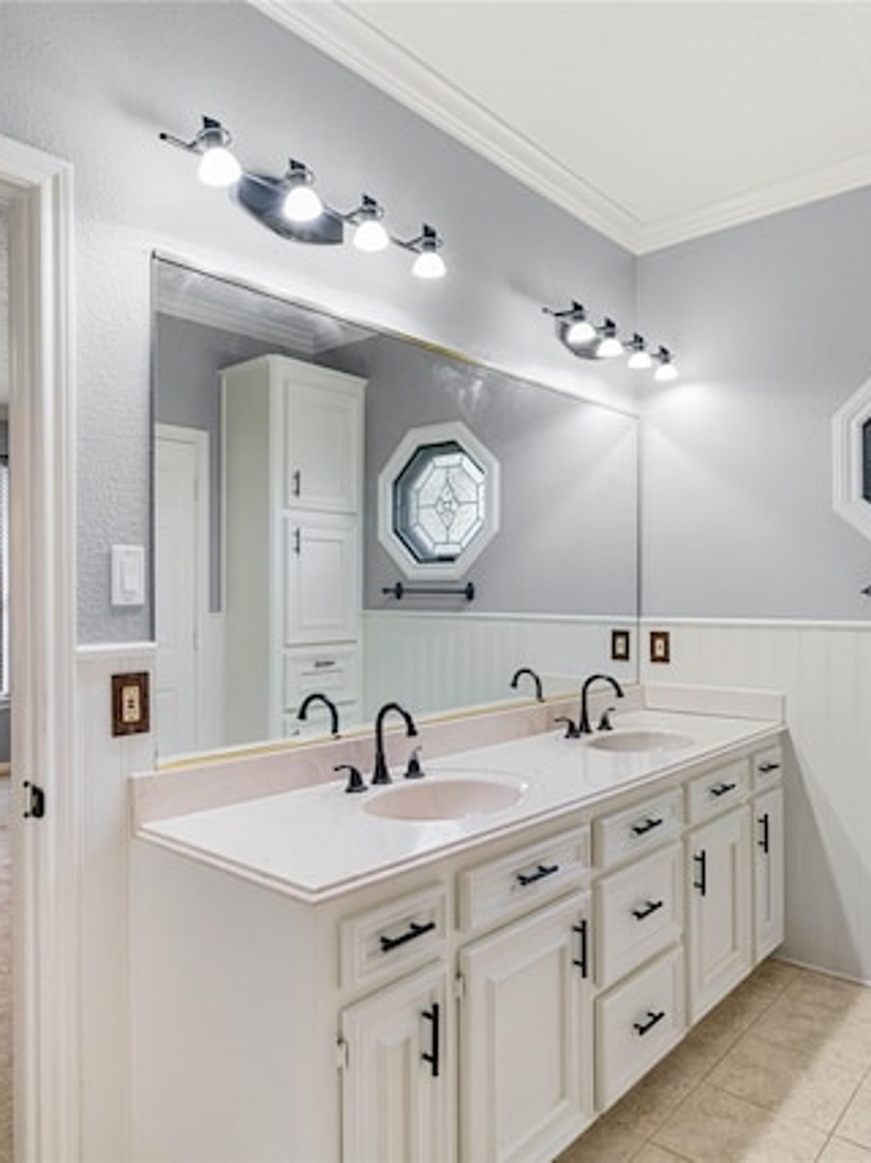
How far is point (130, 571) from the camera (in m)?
1.695
